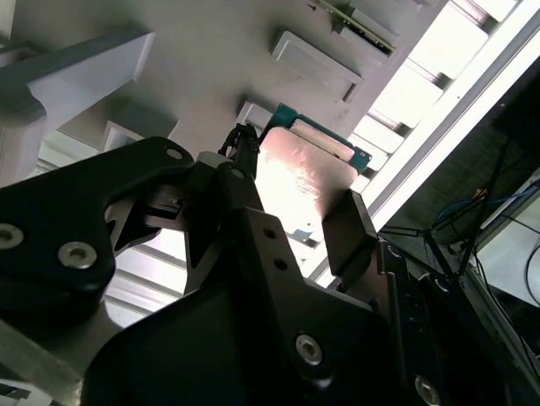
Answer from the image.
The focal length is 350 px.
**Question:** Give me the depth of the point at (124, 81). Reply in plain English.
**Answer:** The point at (124, 81) sits 209 mm from the camera.

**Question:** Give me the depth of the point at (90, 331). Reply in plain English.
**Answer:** The point at (90, 331) sits 64 mm from the camera.

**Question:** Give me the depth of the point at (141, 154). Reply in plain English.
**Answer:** The point at (141, 154) sits 100 mm from the camera.

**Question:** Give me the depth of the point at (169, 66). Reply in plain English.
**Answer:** The point at (169, 66) sits 221 mm from the camera.

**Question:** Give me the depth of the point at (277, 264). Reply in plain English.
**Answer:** The point at (277, 264) sits 83 mm from the camera.

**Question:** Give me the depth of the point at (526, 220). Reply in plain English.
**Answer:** The point at (526, 220) sits 1132 mm from the camera.

